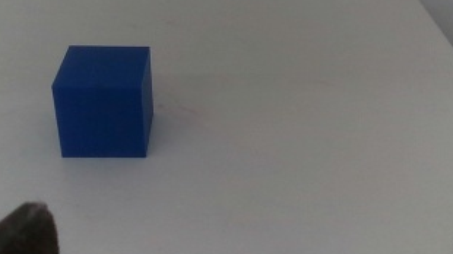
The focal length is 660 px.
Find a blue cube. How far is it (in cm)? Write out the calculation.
Location: (105, 101)
Opposite edges: (103, 45), (103, 156)
Span in the image = 156 - 45 = 111 px
Real span ~ 7.0 cm
Distance from the camera = focal length * real span / span in the image = 660 * 7.0 / 111 = 41.6 cm
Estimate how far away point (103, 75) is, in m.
0.392
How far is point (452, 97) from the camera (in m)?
0.480
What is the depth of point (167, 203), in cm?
37.3
